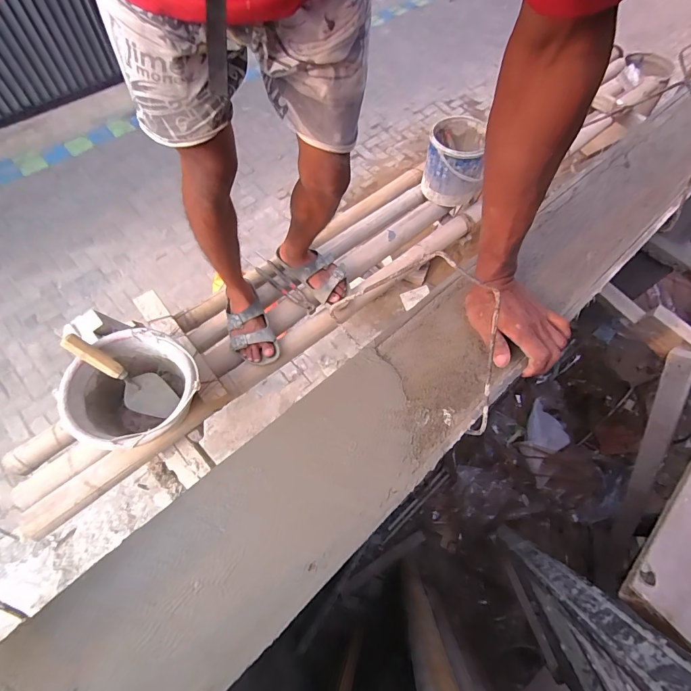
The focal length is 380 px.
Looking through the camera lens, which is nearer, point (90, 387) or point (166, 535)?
point (166, 535)

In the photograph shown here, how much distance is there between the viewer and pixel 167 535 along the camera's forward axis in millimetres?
356

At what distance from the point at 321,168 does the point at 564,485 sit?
6.186 ft

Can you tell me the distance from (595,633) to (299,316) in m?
0.853

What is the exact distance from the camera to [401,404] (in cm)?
42.8

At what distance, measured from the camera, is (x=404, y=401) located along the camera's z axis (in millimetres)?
430

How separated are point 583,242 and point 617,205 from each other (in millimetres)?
111

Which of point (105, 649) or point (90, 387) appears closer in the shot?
point (105, 649)

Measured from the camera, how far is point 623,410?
2092 mm

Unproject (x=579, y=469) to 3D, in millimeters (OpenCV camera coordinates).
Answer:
(1151, 611, 1885)

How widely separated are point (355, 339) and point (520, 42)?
230.5 centimetres

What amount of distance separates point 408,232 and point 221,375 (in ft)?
2.333

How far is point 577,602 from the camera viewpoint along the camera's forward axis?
69.3cm

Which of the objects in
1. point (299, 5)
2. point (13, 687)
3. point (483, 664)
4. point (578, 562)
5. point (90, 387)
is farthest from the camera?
point (578, 562)

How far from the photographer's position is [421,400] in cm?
43.3

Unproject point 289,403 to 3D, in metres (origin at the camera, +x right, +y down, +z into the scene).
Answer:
(-0.371, 0.380, 2.512)

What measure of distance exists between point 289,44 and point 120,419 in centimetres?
77.9

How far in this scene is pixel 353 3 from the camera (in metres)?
0.479

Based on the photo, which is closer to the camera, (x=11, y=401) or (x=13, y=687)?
(x=13, y=687)

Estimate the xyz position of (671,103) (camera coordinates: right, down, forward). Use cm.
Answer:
(60.0, -44.7, 70.6)

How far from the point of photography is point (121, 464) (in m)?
0.833

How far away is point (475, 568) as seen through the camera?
1692mm

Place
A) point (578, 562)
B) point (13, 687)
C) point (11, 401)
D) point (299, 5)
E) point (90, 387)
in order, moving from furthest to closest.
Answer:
point (11, 401) → point (578, 562) → point (90, 387) → point (299, 5) → point (13, 687)
